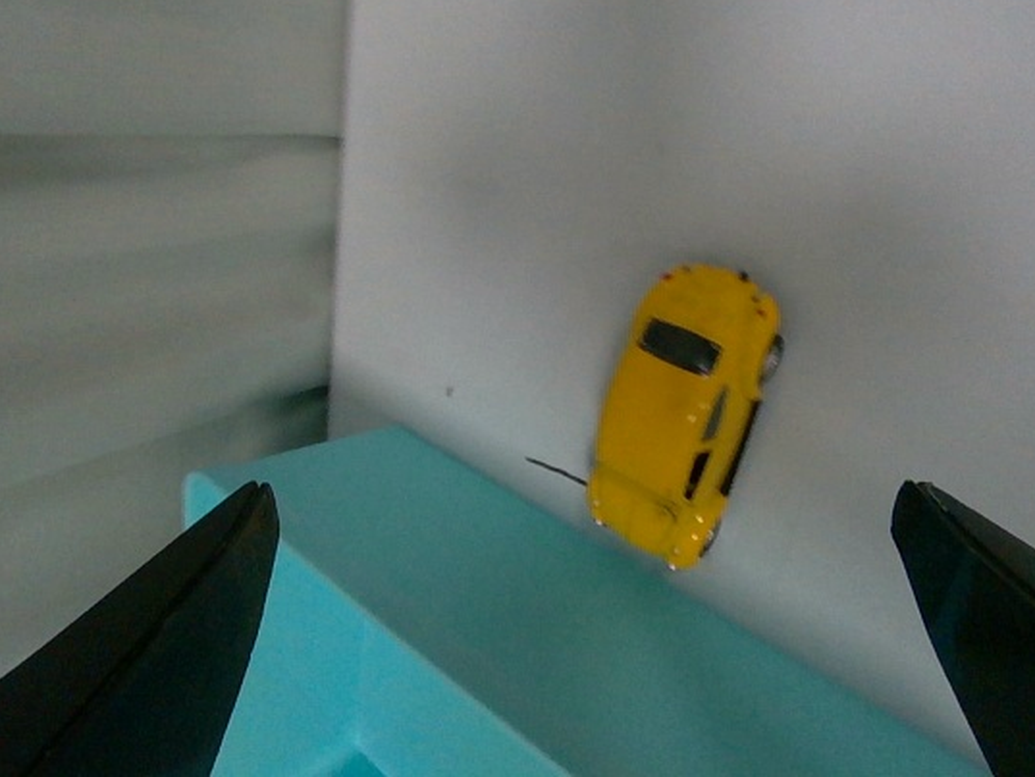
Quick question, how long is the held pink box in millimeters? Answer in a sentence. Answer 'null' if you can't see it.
null
Jaw opening for the toy in millimeters? Tell me briefly. Answer 'null' if you can't see it.
49mm wide.
